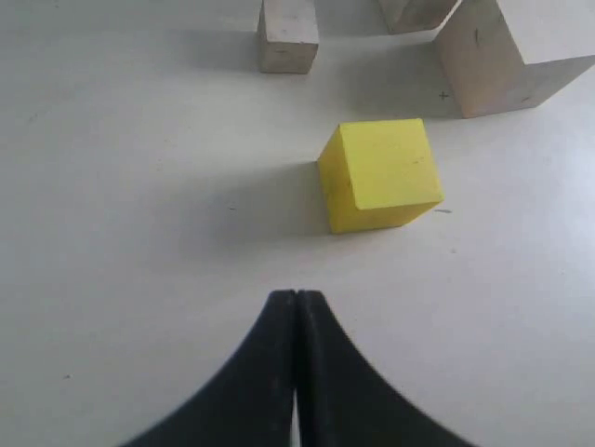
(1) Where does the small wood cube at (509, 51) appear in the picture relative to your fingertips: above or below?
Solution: above
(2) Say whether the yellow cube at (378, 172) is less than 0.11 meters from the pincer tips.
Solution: no
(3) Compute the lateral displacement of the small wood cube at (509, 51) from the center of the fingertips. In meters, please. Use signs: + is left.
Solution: -0.149
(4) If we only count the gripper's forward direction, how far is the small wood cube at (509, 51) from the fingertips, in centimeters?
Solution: 24.3
